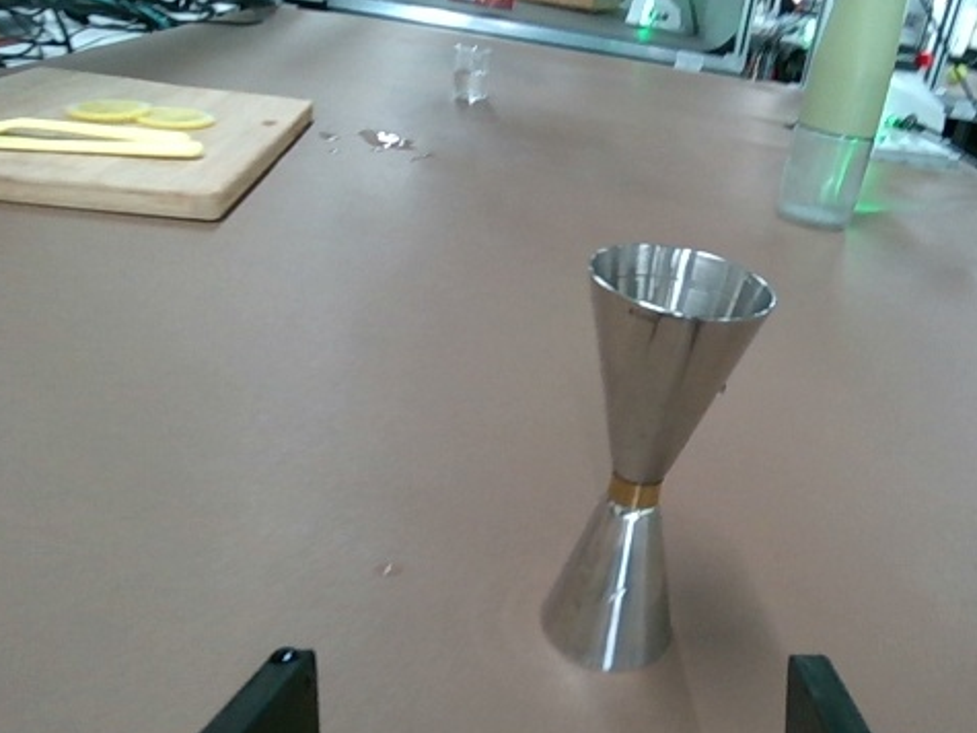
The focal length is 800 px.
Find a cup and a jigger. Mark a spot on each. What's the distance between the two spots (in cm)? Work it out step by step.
Cup: at (467, 89), depth ≈ 104.1 cm
Jigger: at (655, 357), depth ≈ 18.5 cm
Difference across the image ≈ 40.8 cm
Depth difference = 104.1 - 18.5 = 85.6 cm
Total distance = √(difference across the image² + depth difference²) = √(40.8² + 85.6²) = 94.8 cm
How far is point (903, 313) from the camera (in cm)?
54.6
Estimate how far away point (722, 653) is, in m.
0.241
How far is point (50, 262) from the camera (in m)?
0.409
